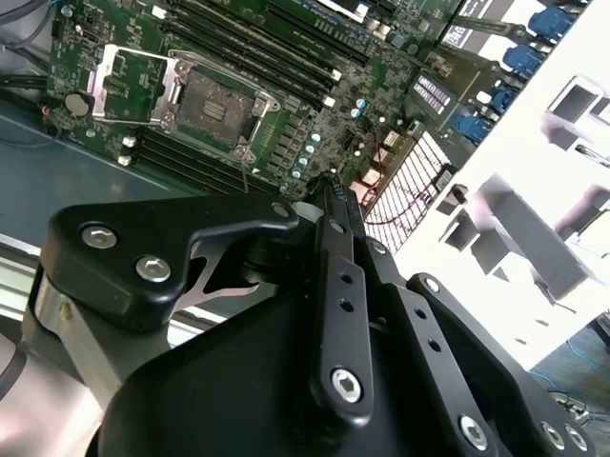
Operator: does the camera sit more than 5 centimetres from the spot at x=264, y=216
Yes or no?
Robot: Yes.
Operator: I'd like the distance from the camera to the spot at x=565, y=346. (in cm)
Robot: It's roughly 165.1 centimetres from the lens.
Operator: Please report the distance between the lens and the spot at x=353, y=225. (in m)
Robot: I'd estimate 0.138 metres.
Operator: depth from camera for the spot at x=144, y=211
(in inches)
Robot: Approximately 3.5 inches.
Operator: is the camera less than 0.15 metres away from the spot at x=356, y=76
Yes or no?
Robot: No.
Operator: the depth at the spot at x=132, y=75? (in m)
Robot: Maybe 0.326 metres.
